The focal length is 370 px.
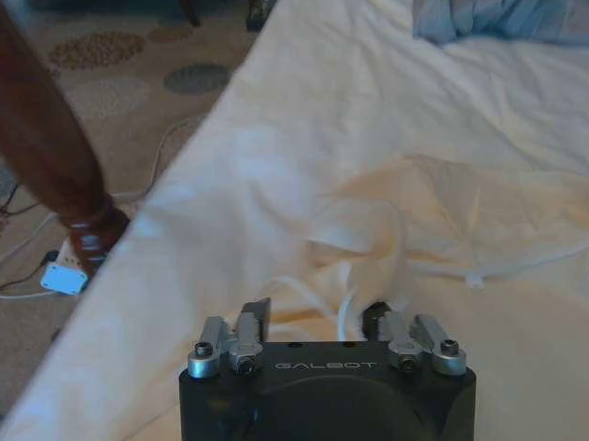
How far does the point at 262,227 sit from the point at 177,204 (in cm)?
10.3

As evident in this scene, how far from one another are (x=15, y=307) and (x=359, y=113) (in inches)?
42.90

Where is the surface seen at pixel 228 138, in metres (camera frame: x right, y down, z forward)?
(-0.085, -0.106, 0.477)

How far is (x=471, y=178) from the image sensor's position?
404 millimetres

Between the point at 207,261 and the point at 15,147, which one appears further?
the point at 15,147

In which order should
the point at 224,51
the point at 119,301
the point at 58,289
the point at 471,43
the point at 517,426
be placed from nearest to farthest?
the point at 517,426 < the point at 119,301 < the point at 471,43 < the point at 58,289 < the point at 224,51

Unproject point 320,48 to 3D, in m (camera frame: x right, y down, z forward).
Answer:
(0.048, -0.313, 0.674)

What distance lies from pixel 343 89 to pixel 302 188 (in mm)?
222

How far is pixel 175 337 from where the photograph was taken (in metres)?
0.284

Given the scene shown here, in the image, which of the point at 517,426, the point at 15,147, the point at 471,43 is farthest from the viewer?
the point at 471,43

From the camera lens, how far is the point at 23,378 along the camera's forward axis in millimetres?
876

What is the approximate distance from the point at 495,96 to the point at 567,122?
9.9cm

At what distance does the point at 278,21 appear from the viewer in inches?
31.22

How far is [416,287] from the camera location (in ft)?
1.057

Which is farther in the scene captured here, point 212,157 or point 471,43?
point 471,43

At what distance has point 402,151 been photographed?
444mm

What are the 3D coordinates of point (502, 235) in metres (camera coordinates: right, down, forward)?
(0.204, 0.015, 0.359)

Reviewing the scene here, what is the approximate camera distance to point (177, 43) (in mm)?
2324

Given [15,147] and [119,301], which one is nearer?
[119,301]

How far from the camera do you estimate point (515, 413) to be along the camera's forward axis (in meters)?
0.252

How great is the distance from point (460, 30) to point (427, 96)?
262mm

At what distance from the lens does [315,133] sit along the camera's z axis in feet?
1.549

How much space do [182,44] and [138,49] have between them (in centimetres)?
26.6
